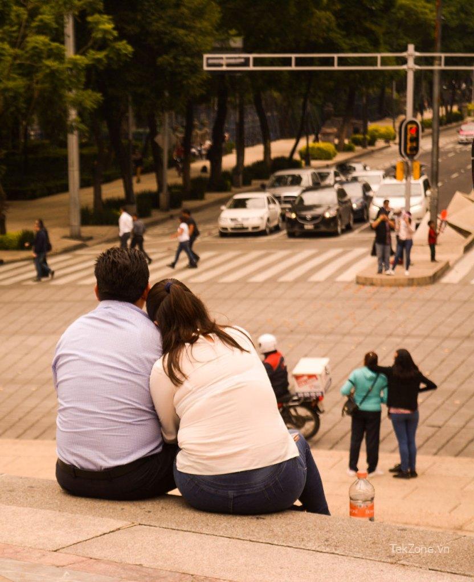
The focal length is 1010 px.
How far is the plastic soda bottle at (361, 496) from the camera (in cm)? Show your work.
Endpoints: (362, 471), (361, 518)
Physical size ≈ 27.5 cm
Size in the image = √((362 - 361)² + (518 - 471)²) = 47 px
Depth = focal length · physical size / size in the image = 1010 · 27.5 / 47 = 591.0 cm
